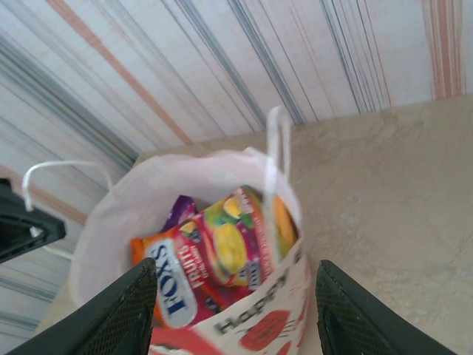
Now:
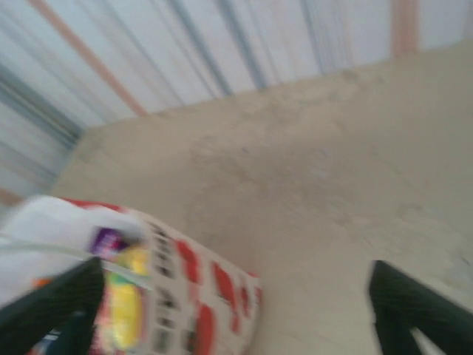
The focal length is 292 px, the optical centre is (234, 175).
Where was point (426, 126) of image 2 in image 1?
[466, 178]
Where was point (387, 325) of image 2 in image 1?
on the gripper
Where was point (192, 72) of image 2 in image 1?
[233, 109]
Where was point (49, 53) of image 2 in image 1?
[112, 92]
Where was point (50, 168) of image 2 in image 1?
[109, 189]
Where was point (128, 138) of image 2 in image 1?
hidden
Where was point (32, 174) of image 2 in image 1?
[94, 194]
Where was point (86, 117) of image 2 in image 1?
[141, 144]
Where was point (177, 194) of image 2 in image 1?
hidden
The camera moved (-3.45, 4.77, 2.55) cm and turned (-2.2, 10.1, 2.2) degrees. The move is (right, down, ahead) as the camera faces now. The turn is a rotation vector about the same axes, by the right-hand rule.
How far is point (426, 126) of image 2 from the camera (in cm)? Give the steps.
Match in image 1: (466, 178)
Lens distortion: small
Corrected for the turn = (466, 178) rotated by (2.2, -10.1, -2.2) degrees = (392, 160)
Disparity in x = 392 - 426 = -34 px
Pixels from centre = 392 - 234 = 158 px
Depth = (focal length * move right - pixels from centre * move ahead) / disparity = (292 * (-3.45) - 158 * 2.55) / (-34) = (-1007.4 - 402.9) / (-34) = -1410.3 / (-34) = 41.5 cm
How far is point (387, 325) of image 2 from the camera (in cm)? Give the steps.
Match in image 1: it moves with the camera, so can't triangulate
Estimated depth ~ 8.5 cm
